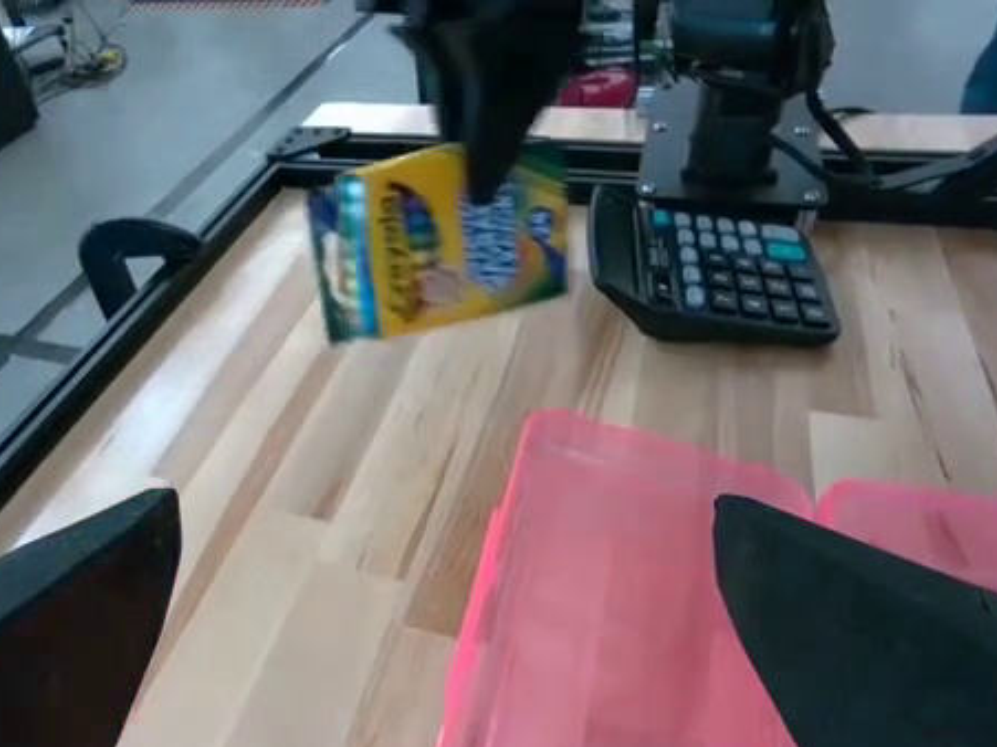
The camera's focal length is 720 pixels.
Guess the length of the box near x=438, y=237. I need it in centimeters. Approximately 10.1 cm.
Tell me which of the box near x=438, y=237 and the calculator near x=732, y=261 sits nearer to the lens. The box.
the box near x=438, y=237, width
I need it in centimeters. Approximately 6.3 cm.
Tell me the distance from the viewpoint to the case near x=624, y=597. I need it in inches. Approximately 12.0 in.
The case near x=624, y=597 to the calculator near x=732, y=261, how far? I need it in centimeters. Approximately 24.1 cm.
